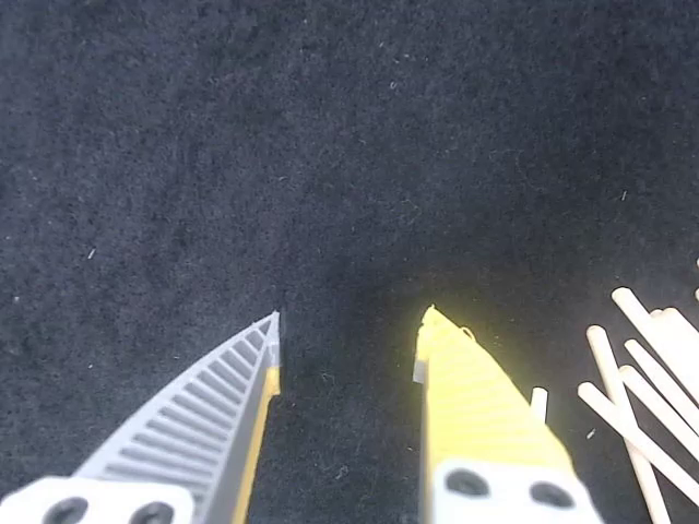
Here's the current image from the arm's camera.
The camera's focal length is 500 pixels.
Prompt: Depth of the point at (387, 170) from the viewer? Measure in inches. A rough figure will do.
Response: Roughly 6 in from the viewpoint.

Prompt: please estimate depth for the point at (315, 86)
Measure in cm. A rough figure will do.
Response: That's 14 cm.

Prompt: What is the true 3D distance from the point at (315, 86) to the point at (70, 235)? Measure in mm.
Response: ~83 mm

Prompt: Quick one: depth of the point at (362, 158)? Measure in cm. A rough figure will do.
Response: Close to 15 cm.

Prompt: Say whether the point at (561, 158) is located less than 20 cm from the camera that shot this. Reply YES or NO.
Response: YES

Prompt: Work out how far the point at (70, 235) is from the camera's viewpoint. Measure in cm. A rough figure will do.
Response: Somewhere near 15 cm.

